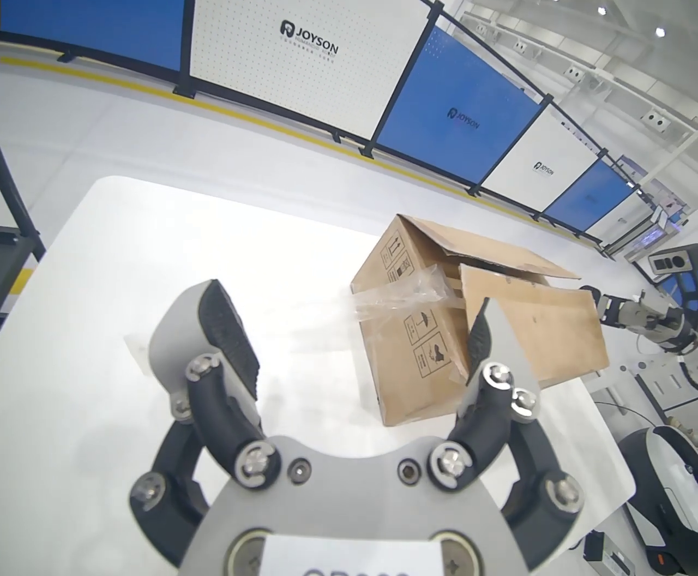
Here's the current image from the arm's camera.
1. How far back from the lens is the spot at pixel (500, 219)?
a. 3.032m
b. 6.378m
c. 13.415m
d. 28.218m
a
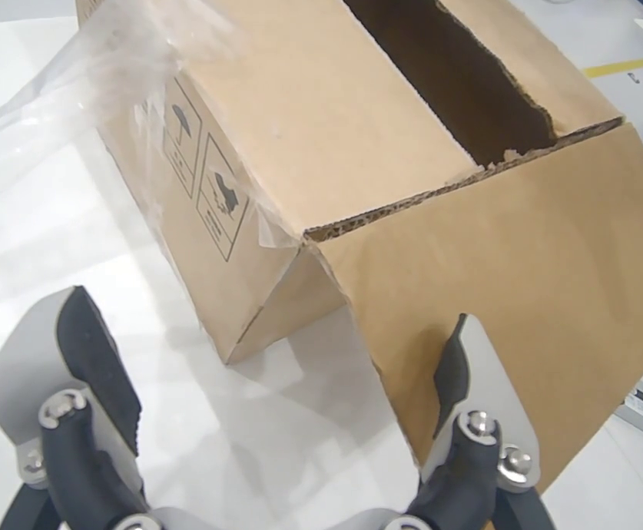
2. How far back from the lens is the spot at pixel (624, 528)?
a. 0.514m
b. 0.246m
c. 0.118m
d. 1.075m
d
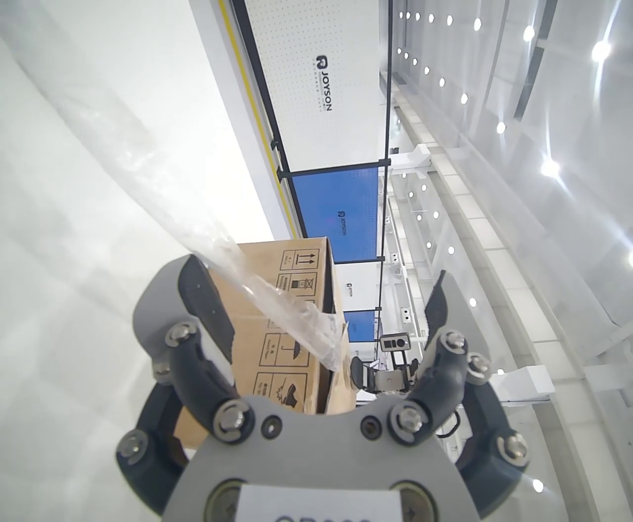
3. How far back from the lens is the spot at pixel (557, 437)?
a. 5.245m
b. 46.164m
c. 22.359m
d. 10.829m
a
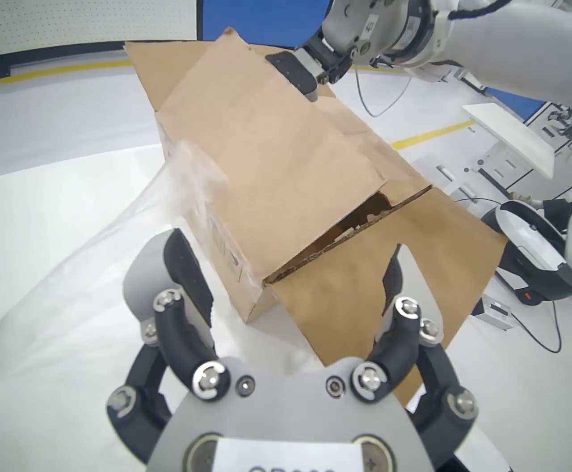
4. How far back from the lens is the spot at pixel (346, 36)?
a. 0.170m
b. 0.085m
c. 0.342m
a
